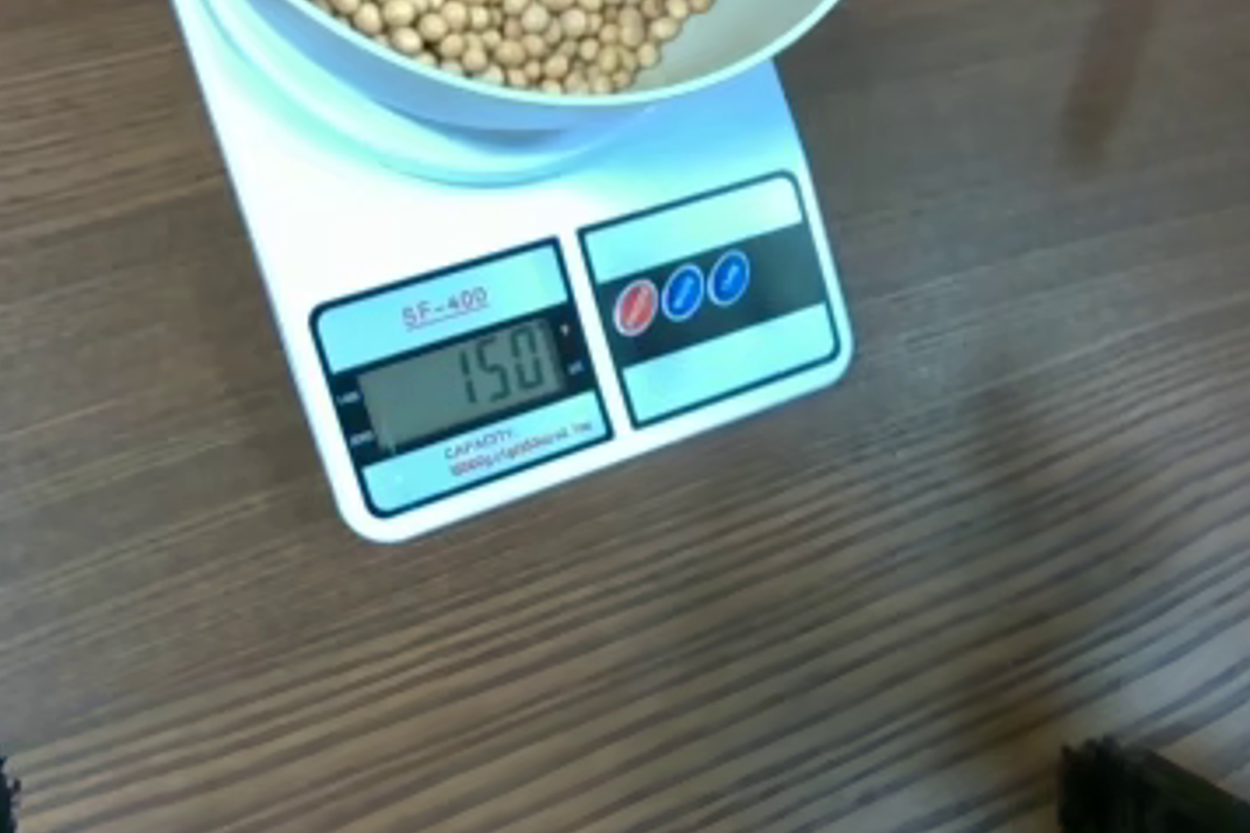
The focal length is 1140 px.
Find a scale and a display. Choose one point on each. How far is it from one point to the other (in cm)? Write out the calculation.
Scale: at (554, 292), depth ≈ 29.8 cm
Display: at (484, 376), depth ≈ 29.2 cm
Offset across the image ≈ 2.8 cm
Depth offset = 29.8 − 29.2 = 0.6 cm
Straight-line distance = √(offset across the image² + depth offset²) = √(2.8² + 0.6²) = 2.9 cm
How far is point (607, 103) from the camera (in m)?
0.214
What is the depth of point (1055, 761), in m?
0.347
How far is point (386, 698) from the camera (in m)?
0.294
